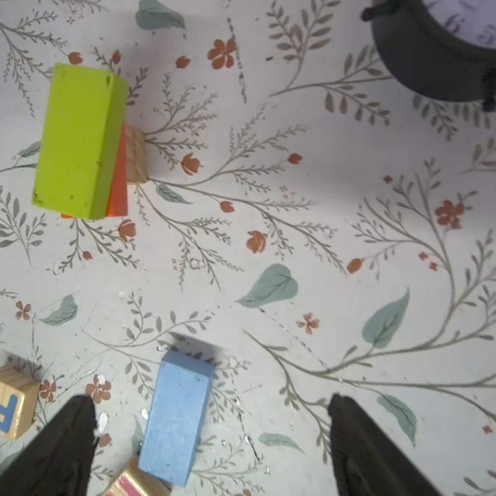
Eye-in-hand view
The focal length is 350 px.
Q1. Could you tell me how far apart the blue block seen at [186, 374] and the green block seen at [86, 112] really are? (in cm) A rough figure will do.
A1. 13 centimetres

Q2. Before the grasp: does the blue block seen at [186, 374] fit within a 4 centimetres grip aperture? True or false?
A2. true

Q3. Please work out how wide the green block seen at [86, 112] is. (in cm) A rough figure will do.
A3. 3 centimetres

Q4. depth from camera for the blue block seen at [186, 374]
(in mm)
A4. 188 millimetres

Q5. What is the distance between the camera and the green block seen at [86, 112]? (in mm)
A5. 149 millimetres

